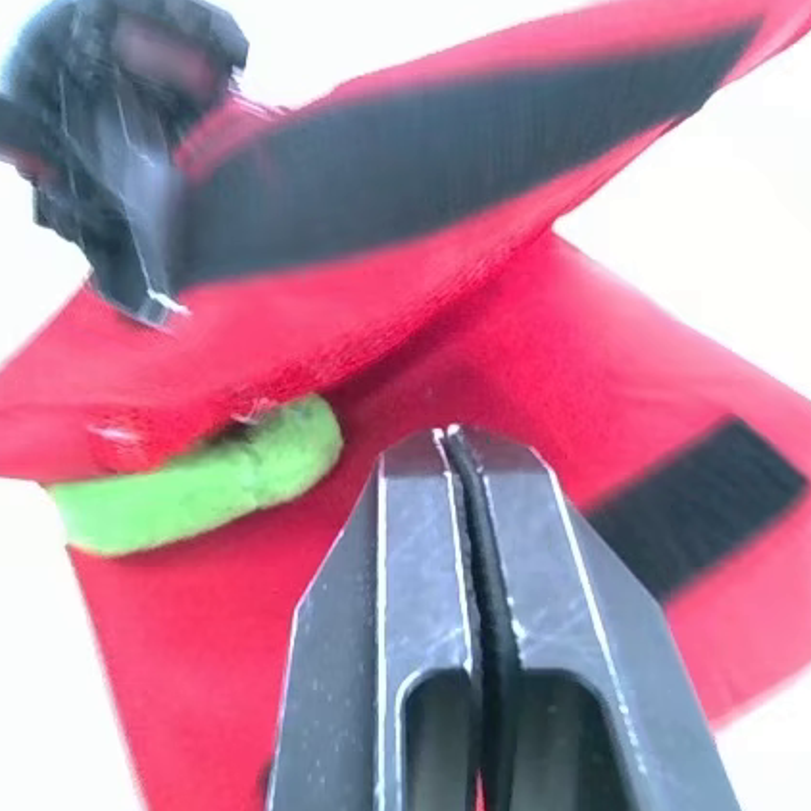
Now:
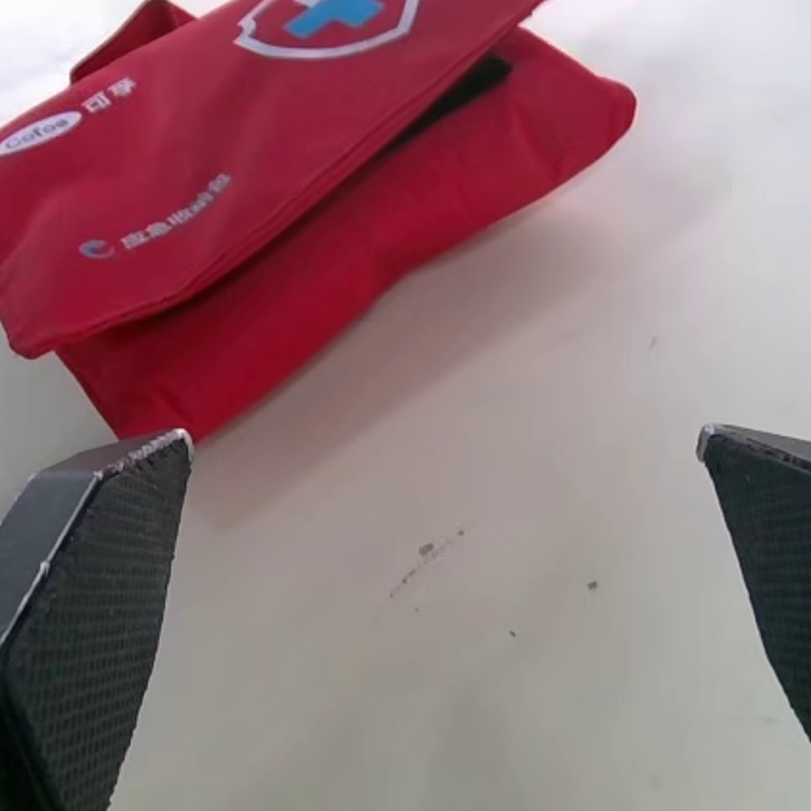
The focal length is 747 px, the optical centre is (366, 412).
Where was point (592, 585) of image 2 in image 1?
out of view
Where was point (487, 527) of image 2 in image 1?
out of view
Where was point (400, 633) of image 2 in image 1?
out of view
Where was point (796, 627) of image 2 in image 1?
on the gripper
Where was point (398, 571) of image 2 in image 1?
out of view
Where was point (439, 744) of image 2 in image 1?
out of view
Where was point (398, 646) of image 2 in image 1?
out of view
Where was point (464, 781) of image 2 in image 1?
out of view
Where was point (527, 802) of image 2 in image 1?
out of view
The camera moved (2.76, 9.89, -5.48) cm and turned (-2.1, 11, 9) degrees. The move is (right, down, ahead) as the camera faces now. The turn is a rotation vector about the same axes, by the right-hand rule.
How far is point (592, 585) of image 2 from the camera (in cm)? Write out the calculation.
Match in image 1: out of view, so can't triangulate
Estimated depth ≈ 16.1 cm
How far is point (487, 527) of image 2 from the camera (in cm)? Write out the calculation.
Match in image 1: out of view, so can't triangulate
Estimated depth ≈ 18.2 cm
